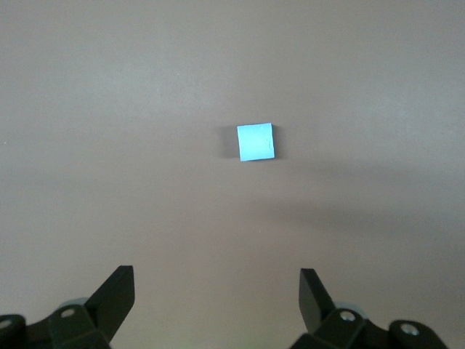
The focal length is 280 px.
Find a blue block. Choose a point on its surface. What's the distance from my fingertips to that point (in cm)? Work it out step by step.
Where the fingertips would meet: pixel (217, 284), depth ≈ 16.4 cm
Blue block: pixel (256, 137), depth ≈ 48.2 cm
Forward = object depth - fingertip depth = 48.2 - 16.4 = 31.8 cm
Right of the fingertips ≈ 4.7 cm
Down from the fingertips ≈ -13.0 cm
Straight-line distance = sqrt(forward^2 + right^2 + down^2) = sqrt(31.8^2 + 4.7^2 + (-13.0)^2) = 34.7 cm
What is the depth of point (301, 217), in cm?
56.4
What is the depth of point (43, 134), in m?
0.561
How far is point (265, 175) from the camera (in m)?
0.554
